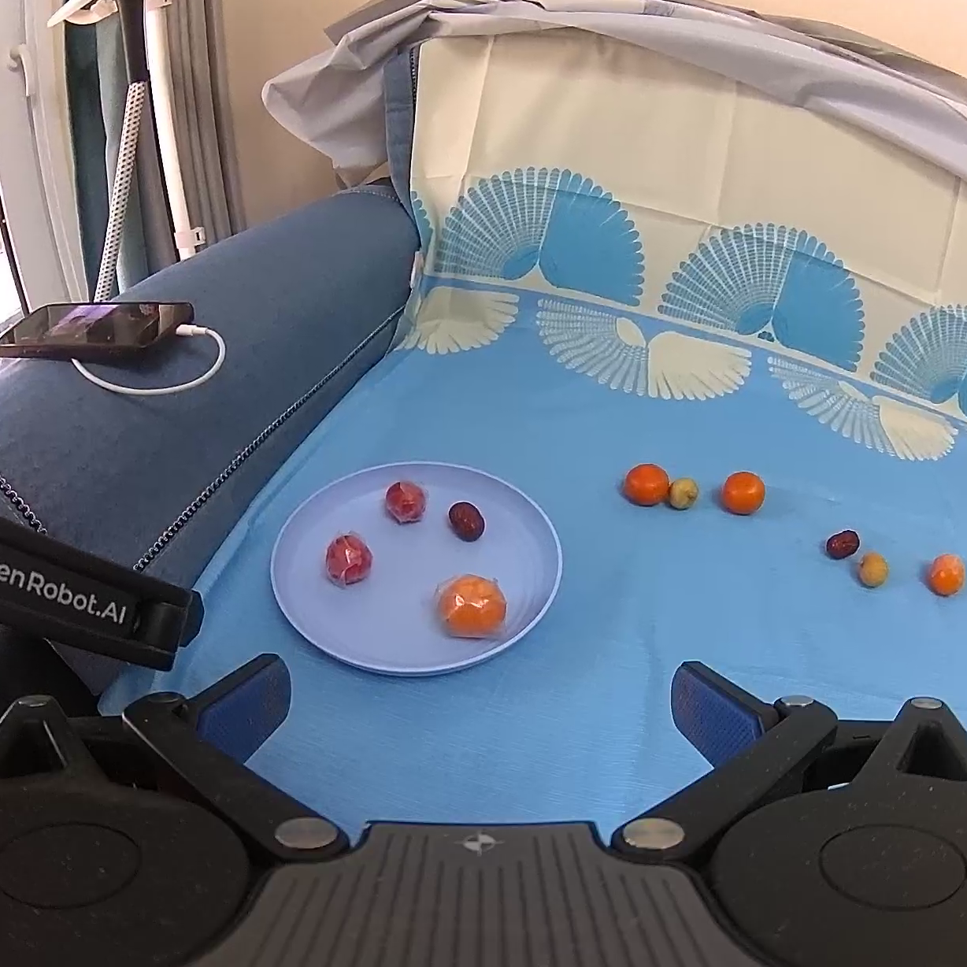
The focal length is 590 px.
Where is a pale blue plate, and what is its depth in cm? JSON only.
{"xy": [360, 643], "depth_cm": 37.1}
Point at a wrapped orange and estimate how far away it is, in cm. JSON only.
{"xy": [472, 605], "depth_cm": 36.4}
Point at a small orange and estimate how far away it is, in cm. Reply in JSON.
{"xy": [946, 574], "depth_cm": 39.6}
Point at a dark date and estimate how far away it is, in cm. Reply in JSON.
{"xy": [842, 545], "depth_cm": 43.4}
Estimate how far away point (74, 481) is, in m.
0.300
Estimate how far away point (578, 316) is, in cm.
71.5
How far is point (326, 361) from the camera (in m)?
0.560
